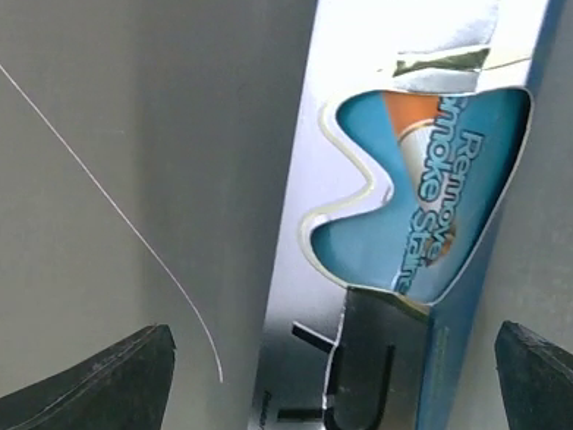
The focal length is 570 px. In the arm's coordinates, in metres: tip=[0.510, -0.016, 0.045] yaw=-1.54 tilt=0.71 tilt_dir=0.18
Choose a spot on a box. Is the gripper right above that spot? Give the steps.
Box: pixel (433, 24)
Where the gripper would land: (332, 340)
Offset right in the image ≈ 0.023 m
Offset up in the image ≈ 0.070 m
Image right, in the arm's axes = (cos(yaw), sin(yaw)) = (cos(-1.54), sin(-1.54)) = (0.031, -1.000)
Image up, in the arm's axes = (-sin(yaw), cos(yaw)) = (1.000, 0.031)
Move = offset right × image right + offset up × image up = 0.023 × (0.031, -1.000) + 0.070 × (1.000, 0.031) = (0.071, -0.021) m
Target = tip + move = (0.510, -0.016) + (0.071, -0.021) = (0.581, -0.037) m
Length of the move = √(0.071² + (-0.021)²) = 0.074 m
Lined up (within 0.02 m)? 0.074 ≥ 0.02, so no
